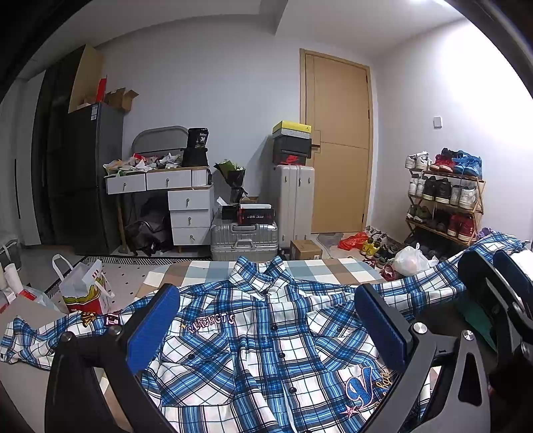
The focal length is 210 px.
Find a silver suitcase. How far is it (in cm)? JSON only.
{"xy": [256, 242], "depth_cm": 134.5}
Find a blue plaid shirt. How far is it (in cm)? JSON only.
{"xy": [262, 349], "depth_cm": 31.4}
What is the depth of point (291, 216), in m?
1.544
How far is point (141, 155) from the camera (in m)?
1.520
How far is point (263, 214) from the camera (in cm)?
133.0
